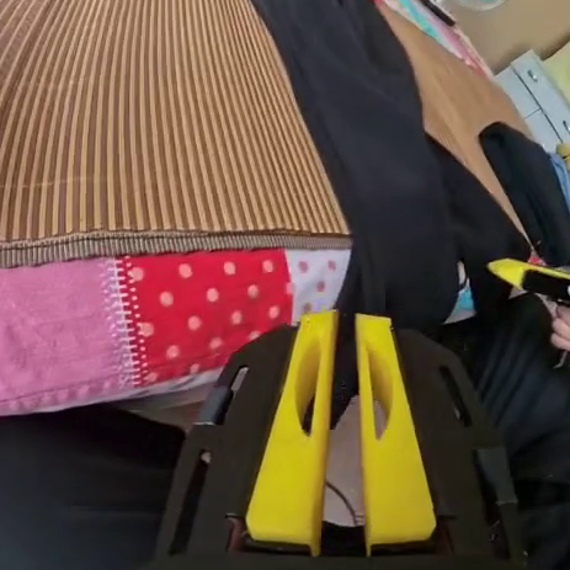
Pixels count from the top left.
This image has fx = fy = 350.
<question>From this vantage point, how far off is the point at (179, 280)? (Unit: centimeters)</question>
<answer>About 23.9 cm.</answer>
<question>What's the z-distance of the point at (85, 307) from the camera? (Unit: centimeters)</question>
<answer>About 20.4 cm.</answer>
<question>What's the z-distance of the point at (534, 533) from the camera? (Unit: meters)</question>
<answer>About 0.220 m.</answer>
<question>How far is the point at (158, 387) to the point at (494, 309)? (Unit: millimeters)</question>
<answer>About 642 mm.</answer>
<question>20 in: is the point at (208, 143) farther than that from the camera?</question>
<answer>No.</answer>
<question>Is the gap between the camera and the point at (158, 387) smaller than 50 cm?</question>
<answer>Yes.</answer>
